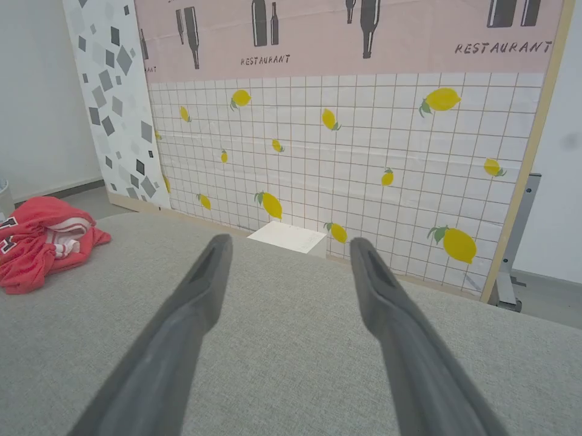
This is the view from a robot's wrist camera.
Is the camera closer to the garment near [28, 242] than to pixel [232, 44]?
yep

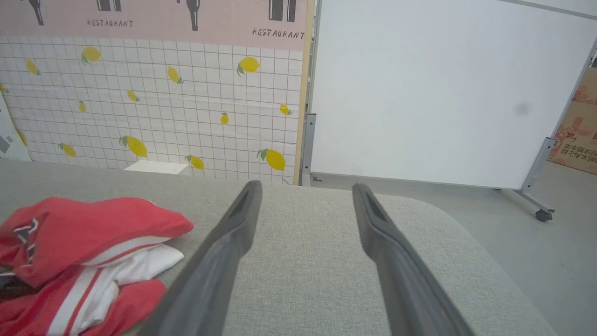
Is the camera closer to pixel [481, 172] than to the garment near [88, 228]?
nope

